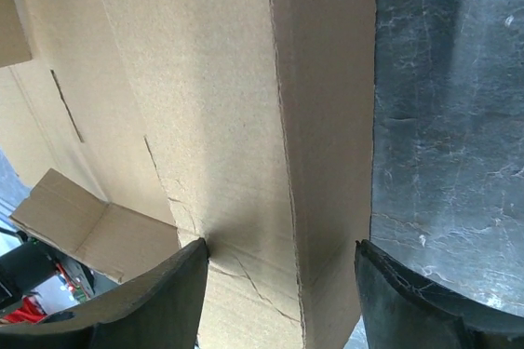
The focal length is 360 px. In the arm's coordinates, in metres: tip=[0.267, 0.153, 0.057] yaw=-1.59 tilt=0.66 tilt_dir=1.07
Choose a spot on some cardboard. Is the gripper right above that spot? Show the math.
Cardboard: pixel (220, 104)
Spot straight below the gripper: (280, 249)
Gap right in the picture ≈ -0.008 m
Gap up in the picture ≈ 0.064 m
Picture right, in the arm's axes = (cos(yaw), sin(yaw)) = (cos(-1.59), sin(-1.59)) = (-0.019, -1.000)
Picture up, in the arm's axes = (-sin(yaw), cos(yaw)) = (1.000, -0.019)
Move = gap right * picture right + gap up * picture up = -0.008 * (-0.019, -1.000) + 0.064 * (1.000, -0.019) = (0.064, 0.007) m
Goal = tip + move = (0.267, 0.153) + (0.064, 0.007) = (0.331, 0.160) m
Distance to move = sqrt(0.064^2 + 0.007^2) = 0.064 m
Lined up (within 0.02 m)? 0.064 >= 0.02, so no
